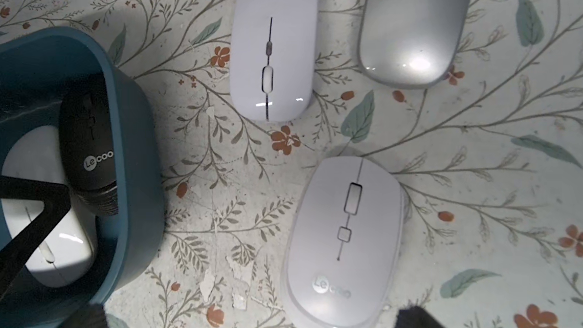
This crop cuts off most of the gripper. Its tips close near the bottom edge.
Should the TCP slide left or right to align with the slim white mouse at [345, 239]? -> right
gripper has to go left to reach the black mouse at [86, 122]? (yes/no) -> yes
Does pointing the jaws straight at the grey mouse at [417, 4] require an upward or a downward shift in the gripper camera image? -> up
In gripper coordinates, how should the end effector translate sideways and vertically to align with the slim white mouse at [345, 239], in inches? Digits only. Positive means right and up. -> [1.9, -1.8]
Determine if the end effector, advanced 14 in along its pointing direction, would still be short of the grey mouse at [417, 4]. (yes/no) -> no
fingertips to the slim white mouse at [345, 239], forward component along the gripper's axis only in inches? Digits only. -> 3.2
